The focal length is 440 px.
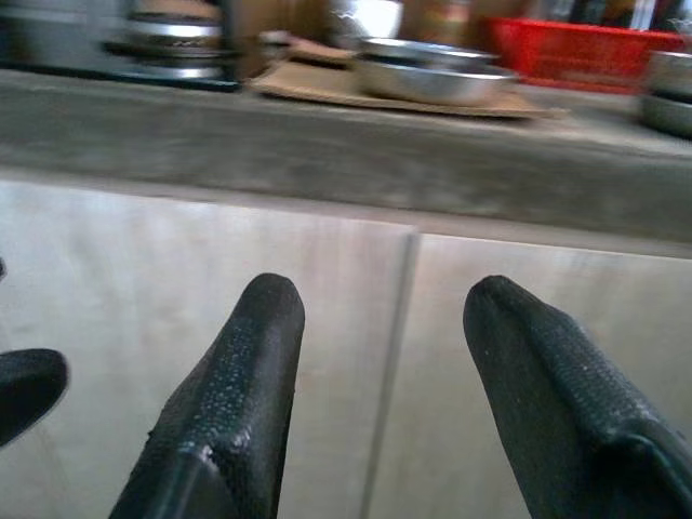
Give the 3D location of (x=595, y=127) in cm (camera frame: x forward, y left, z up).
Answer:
(41.9, -24.1, 12.4)

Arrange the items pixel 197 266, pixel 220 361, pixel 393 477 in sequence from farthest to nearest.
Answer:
1. pixel 393 477
2. pixel 197 266
3. pixel 220 361

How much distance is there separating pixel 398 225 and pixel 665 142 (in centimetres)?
25.0

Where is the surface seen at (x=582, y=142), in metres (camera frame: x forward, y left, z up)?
(0.362, -0.197, 0.094)

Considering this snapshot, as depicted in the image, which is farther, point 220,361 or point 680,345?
point 680,345

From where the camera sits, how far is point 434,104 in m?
0.378

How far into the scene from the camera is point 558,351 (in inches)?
2.69

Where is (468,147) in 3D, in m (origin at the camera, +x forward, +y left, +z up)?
(0.359, -0.102, 0.089)

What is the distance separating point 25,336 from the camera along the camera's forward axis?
52.2cm

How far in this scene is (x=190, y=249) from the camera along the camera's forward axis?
434 mm

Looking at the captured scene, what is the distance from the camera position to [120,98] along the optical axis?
14.23 inches

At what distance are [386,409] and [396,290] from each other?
0.176m

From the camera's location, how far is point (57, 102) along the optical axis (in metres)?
0.367

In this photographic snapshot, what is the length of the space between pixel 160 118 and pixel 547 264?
0.366 meters

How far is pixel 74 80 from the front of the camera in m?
0.374

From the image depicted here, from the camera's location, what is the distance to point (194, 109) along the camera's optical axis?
0.361 metres

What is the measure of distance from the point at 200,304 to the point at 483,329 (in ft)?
1.372

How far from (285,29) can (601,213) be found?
686 millimetres

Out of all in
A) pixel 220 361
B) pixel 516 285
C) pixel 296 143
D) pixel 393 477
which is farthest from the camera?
pixel 393 477

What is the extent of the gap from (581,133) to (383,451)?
435 millimetres

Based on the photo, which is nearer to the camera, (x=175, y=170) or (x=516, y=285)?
(x=516, y=285)

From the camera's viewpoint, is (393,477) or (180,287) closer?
(180,287)

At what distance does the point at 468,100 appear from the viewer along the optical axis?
373 millimetres
